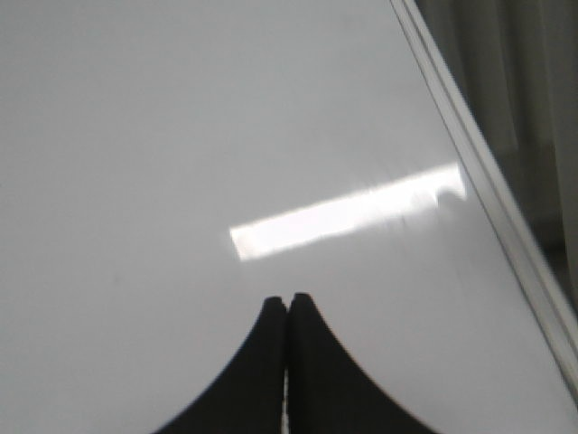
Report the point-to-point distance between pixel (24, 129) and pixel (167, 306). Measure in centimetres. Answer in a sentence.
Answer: I get 23.6 centimetres.
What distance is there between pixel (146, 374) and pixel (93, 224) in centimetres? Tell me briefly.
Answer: Around 12.2 centimetres, point to point.
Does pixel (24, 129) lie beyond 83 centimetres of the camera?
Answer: Nope.
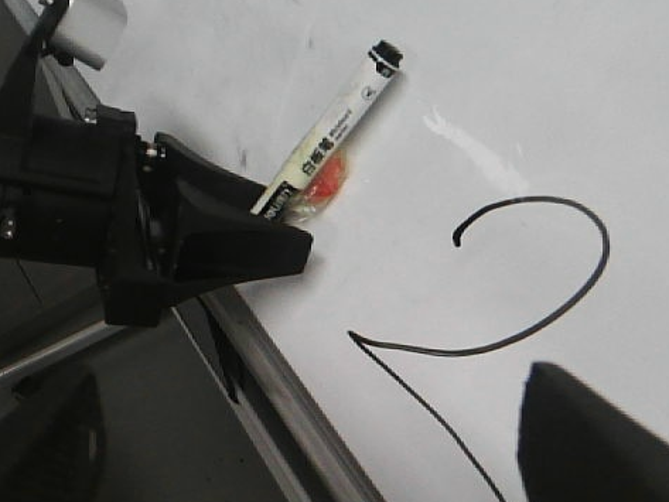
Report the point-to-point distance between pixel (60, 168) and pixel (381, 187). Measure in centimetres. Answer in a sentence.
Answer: I get 14.2 centimetres.
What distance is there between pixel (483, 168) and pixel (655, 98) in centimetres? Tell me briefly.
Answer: Around 7.0 centimetres, point to point.
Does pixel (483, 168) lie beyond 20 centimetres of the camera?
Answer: Yep.
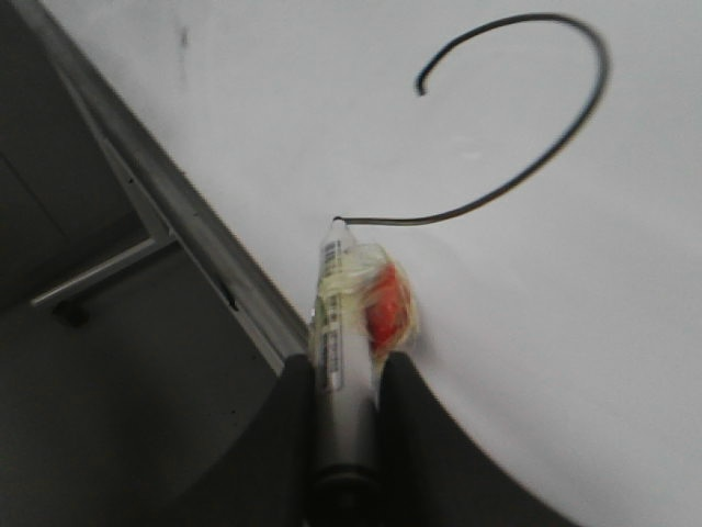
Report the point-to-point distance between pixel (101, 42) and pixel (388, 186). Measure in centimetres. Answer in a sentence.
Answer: I get 21.3 centimetres.
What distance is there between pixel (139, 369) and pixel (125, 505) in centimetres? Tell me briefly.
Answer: Around 25.3 centimetres, point to point.
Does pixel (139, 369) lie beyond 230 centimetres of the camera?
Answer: Nope.
